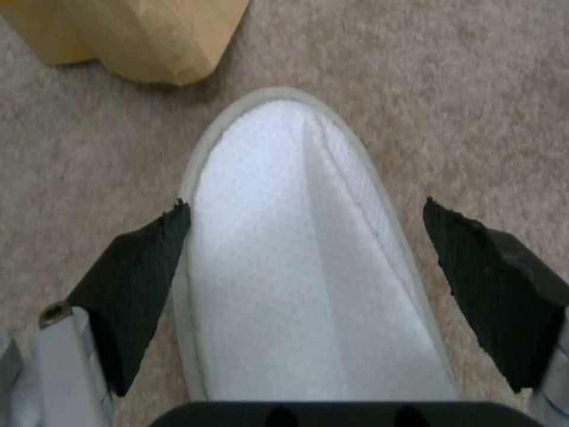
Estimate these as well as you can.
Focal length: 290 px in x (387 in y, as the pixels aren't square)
Query: how much further is the surface at (53, 79) than the surface at (520, 284) from the cam
Options: 3.2 centimeters | 10.3 centimeters | 5.7 centimeters
Result: 5.7 centimeters
Query: Of the surface at (224, 255) and the surface at (227, 53), which lies nearer to the camera?
Options: the surface at (224, 255) | the surface at (227, 53)
Result: the surface at (224, 255)
Query: Distance of the surface at (247, 252) from the lens?
Options: 7.1 centimeters | 12.5 centimeters
Result: 12.5 centimeters
